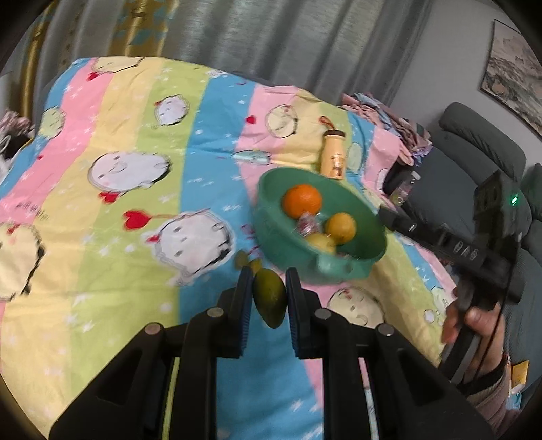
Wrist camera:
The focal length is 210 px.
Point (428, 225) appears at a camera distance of 14 centimeters.
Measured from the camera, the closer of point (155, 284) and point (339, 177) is point (155, 284).
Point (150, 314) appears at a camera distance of 16 centimeters.
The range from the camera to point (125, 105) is 32 centimeters.
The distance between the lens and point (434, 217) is 61 centimeters.
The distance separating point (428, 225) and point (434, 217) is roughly 68 centimeters.
